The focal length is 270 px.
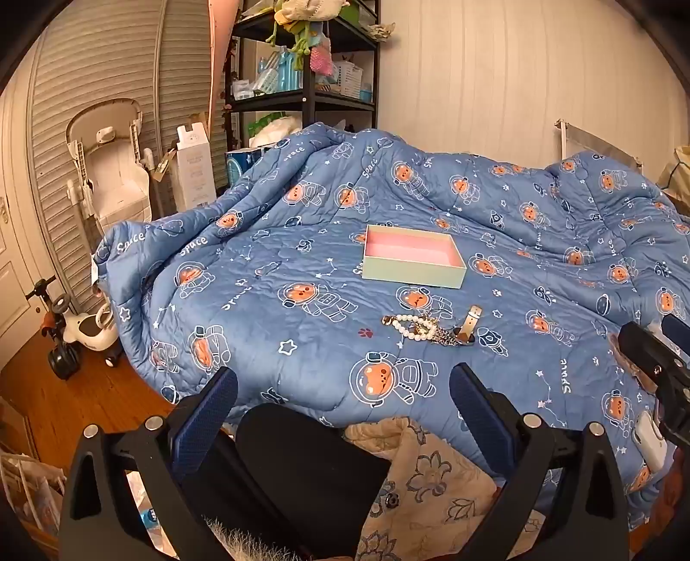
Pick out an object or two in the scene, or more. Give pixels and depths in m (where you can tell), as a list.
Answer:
- bed (268,276): 0.486 m
- white baby seat (112,173)

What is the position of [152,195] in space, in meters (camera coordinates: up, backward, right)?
(0.532, -1.123, -1.074)

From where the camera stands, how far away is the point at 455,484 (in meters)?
0.19

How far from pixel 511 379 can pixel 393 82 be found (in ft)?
5.62

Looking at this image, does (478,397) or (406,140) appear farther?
(406,140)

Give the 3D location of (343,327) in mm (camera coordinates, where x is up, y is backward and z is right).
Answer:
(-53, -381, -1)

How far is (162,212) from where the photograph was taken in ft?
4.07

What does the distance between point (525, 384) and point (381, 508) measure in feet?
0.85

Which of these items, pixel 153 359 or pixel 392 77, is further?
pixel 392 77

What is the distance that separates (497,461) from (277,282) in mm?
450

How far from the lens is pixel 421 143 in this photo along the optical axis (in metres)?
1.42

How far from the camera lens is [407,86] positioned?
4.049 ft

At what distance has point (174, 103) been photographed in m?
1.13

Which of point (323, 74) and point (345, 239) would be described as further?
point (323, 74)

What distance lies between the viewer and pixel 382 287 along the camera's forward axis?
0.47m

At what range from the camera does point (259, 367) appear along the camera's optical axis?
334 millimetres

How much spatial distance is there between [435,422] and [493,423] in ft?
0.76

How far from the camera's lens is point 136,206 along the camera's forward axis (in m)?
0.99
